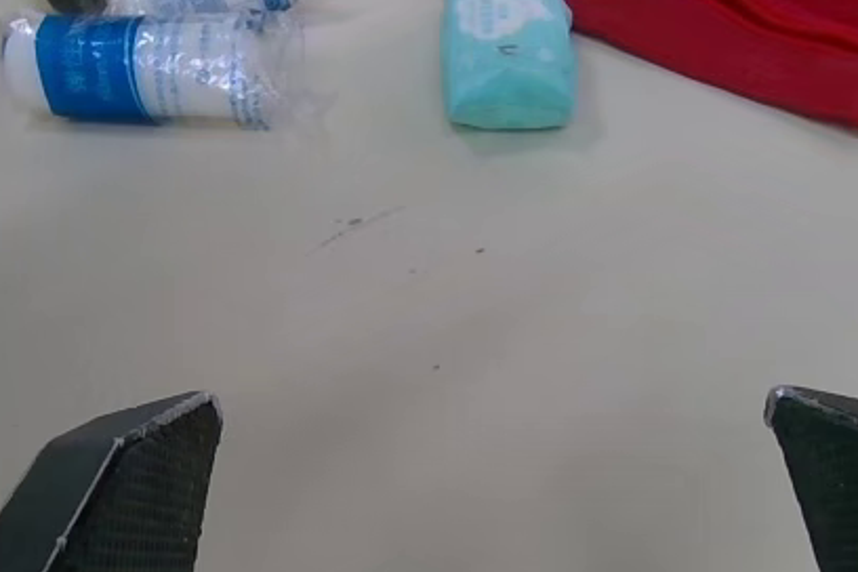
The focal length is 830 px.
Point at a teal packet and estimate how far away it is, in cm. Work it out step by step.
Location: (512, 70)
Edge pixels: (442, 48), (570, 48)
Size in pixels = 570 - 442 = 128 px
Real size ≈ 4.3 cm
Distance from the camera = focal length × real size / size in pixels = 830 × 4.3 / 128 = 27.9 cm
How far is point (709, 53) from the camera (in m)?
0.303
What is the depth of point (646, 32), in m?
0.316
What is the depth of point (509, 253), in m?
0.228
